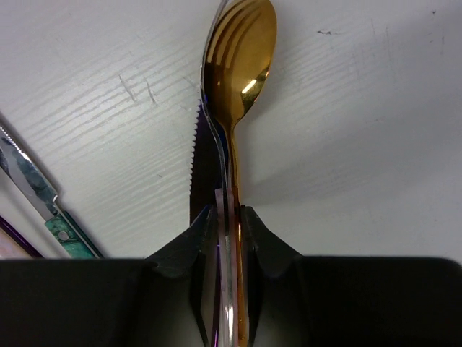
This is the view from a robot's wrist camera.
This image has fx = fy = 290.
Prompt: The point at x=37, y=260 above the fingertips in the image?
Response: No.

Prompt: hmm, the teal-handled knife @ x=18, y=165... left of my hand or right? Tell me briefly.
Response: The teal-handled knife @ x=18, y=165 is positioned to the gripper's left.

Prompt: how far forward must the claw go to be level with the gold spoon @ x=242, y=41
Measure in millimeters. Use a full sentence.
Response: Measured along the approach axis, the fingertips are short of the gold spoon @ x=242, y=41 by 39 mm.

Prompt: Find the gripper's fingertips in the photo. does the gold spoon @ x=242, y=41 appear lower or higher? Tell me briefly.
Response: The gold spoon @ x=242, y=41 is higher in the photo.

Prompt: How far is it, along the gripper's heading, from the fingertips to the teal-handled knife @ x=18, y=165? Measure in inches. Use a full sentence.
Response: Moving straight along its axis, the tool tip reaches the level of the teal-handled knife @ x=18, y=165 after 0.9 in.

